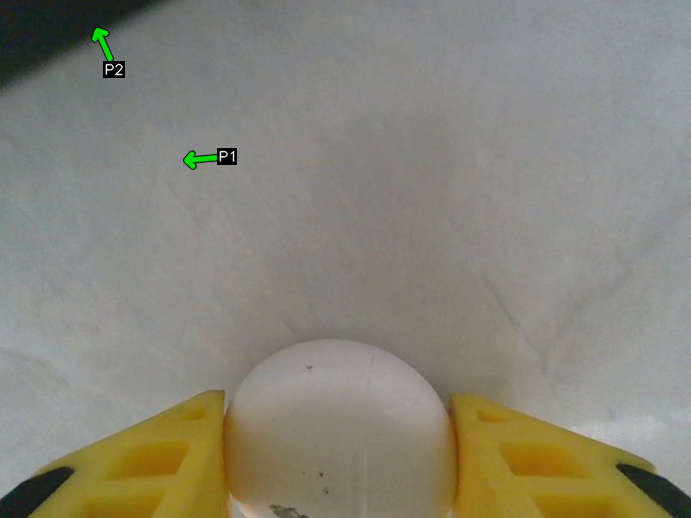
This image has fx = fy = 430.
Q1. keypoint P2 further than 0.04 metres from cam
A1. Yes.

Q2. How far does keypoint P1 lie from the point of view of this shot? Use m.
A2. 0.091 metres.

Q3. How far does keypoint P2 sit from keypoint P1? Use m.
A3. 0.030 metres.

